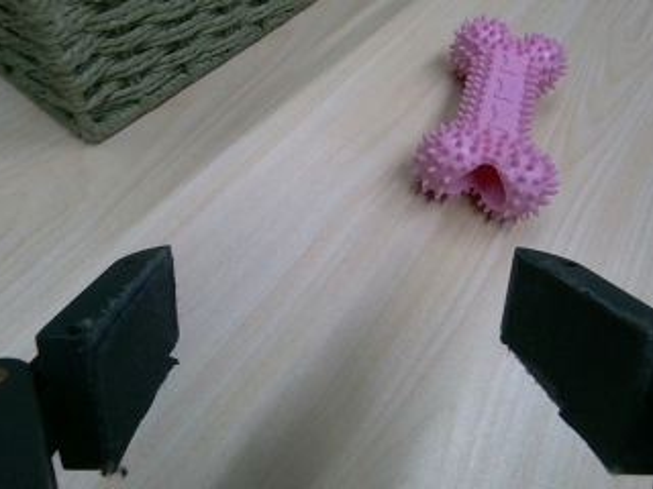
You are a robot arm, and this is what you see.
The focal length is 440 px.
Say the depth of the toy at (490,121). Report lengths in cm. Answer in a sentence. Along the camera's viewing axis, the toy at (490,121) is 19.4 centimetres out.
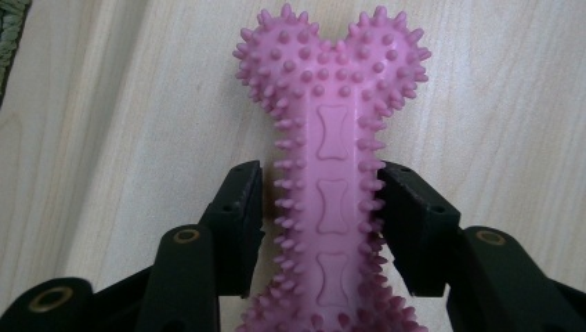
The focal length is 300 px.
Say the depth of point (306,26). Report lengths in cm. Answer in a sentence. Along the camera's viewing axis, point (306,26) is 7.4 centimetres out.
